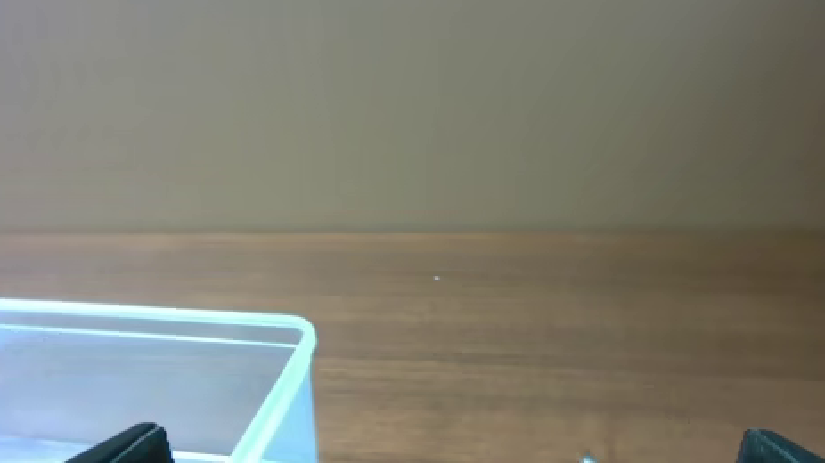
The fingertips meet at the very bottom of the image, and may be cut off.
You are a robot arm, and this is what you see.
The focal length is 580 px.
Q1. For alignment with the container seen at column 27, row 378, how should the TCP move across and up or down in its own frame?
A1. 26.0cm left; 14.6cm down

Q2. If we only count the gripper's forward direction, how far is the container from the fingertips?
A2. 20.6cm

